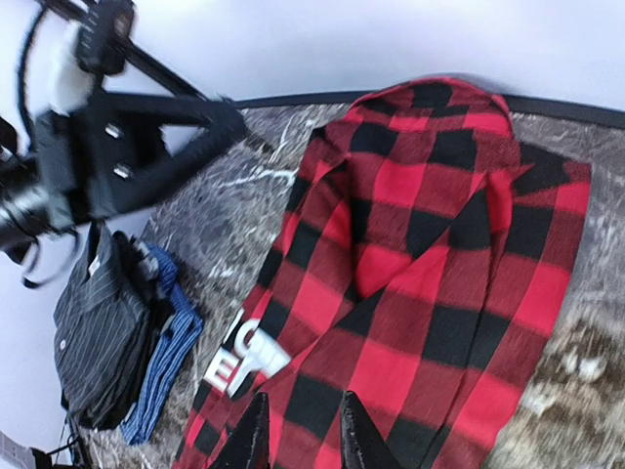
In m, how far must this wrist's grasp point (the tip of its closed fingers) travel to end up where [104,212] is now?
0.126

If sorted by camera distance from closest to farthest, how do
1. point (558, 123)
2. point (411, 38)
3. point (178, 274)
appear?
point (558, 123), point (411, 38), point (178, 274)

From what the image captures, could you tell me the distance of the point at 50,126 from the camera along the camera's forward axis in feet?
0.410

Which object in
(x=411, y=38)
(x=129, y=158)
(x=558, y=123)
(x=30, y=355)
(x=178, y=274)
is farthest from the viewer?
(x=30, y=355)

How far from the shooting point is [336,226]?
25.9cm

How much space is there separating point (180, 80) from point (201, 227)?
347mm

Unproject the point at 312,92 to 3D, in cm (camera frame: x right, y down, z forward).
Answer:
(1.3, -19.8, 43.5)

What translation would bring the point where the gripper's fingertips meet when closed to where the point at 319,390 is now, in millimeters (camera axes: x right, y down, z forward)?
(11, 55, 120)

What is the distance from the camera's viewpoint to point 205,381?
0.302m

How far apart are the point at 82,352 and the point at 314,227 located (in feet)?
1.123

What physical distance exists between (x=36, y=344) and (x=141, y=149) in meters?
0.655

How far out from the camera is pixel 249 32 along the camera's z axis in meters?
0.352

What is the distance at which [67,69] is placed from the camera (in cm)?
15.1

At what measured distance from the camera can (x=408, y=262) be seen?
0.231m

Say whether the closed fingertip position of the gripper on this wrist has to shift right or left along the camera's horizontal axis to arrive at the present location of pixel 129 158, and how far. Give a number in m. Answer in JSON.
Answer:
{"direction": "left", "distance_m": 0.086}

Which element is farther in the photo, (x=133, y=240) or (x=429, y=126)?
(x=133, y=240)

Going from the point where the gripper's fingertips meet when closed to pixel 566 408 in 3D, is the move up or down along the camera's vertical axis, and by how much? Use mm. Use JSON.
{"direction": "down", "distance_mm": 49}

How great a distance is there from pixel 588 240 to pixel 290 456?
0.822 feet

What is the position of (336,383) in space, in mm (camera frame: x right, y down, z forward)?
(22, 100, 211)

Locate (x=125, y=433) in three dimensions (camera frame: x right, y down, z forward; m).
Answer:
(-0.238, 0.264, 0.349)

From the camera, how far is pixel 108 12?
0.481 ft

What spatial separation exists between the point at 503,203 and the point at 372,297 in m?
0.109

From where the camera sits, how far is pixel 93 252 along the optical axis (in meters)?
0.404

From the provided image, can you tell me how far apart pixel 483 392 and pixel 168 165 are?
21.3cm

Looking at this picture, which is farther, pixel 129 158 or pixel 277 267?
pixel 277 267

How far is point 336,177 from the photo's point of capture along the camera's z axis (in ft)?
0.926

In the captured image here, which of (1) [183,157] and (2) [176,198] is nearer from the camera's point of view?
(1) [183,157]
